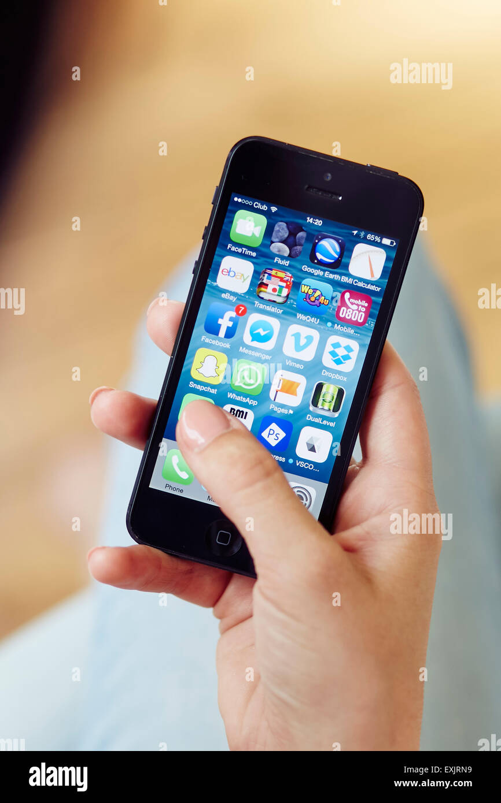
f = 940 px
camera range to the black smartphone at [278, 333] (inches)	11
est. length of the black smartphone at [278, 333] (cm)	12
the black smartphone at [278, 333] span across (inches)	2
